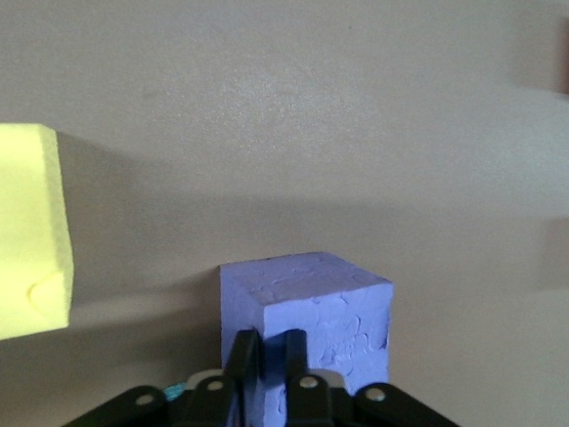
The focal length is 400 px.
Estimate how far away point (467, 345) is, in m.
0.299
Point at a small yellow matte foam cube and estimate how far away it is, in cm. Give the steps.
Location: (19, 241)
Edge pixels: (20, 124), (20, 335)
Span in pixels = 335 - 124 = 211 px
Physical span: about 6.0 cm
Distance from the camera = focal length * physical span / span in pixels = 400 * 6.0 / 211 = 11.4 cm
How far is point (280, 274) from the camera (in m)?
0.185
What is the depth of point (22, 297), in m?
0.112
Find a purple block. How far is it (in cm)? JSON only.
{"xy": [314, 292], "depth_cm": 16.4}
